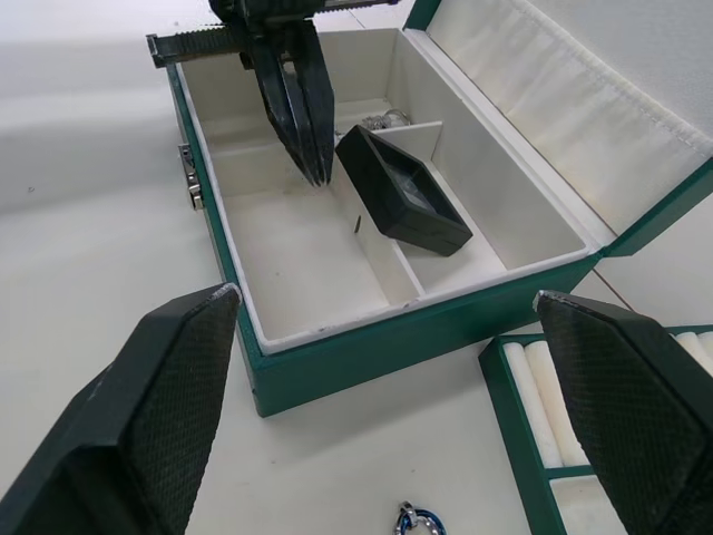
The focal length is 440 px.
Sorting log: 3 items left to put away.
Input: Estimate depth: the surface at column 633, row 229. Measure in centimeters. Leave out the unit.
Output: 20.1
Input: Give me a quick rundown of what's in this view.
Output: A green box with a cream divided interior sits with its lid up on a white surface, and a small black open-topped box is tilted inside it. A green insert with padded cream rolls is at the lower right, and a silver and blue linked piece lies at the bottom. Dark gripper jaws come in from both lower sides, and another black mechanism with pointed tips reaches in from the top.
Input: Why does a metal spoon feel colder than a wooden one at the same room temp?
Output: Metal conducts heat away from your hand faster than wood does.
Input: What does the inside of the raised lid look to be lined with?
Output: Cream fabric
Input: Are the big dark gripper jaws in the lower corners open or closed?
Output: Open, wide apart
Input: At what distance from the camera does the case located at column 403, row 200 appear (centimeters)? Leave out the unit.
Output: 21.8
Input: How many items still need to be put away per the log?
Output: There are 3 items left to put away.
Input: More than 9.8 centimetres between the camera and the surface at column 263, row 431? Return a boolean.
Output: true
